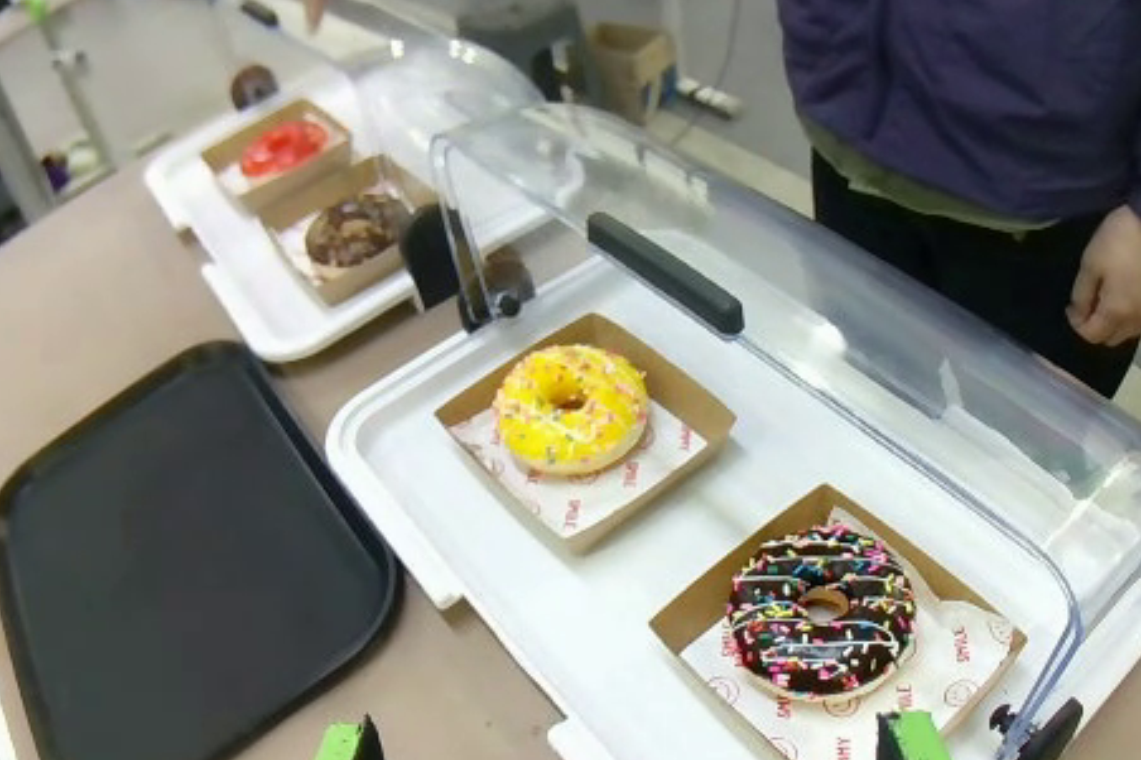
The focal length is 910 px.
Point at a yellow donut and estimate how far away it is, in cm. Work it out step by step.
Pixel: (571, 405)
Opposite edges: (496, 410), (647, 410)
Apparent size = 647 - 496 = 151 px
Real size: about 9.2 cm
Distance = focal length * real size / apparent size = 910 * 9.2 / 151 = 55.4 cm
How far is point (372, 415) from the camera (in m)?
0.577
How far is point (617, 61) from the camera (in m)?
2.144
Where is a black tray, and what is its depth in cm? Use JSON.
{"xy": [190, 574], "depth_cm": 52.9}
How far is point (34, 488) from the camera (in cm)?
59.5
